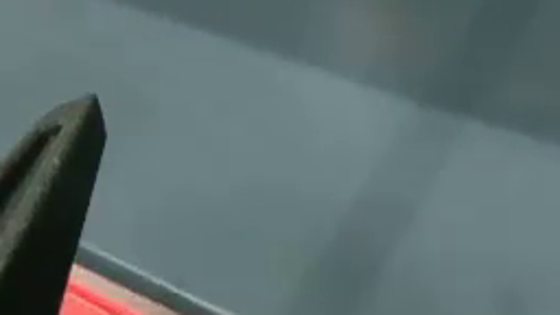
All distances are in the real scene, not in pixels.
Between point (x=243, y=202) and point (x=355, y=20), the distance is 4 inches.
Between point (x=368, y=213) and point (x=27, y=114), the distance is 5 inches.
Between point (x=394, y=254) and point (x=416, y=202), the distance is 1 inch.
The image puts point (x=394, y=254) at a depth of 9 inches.
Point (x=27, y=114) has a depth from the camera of 11 inches.
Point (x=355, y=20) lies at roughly 12 inches from the camera.
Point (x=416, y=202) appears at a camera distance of 10 inches.
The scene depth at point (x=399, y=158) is 11 inches.
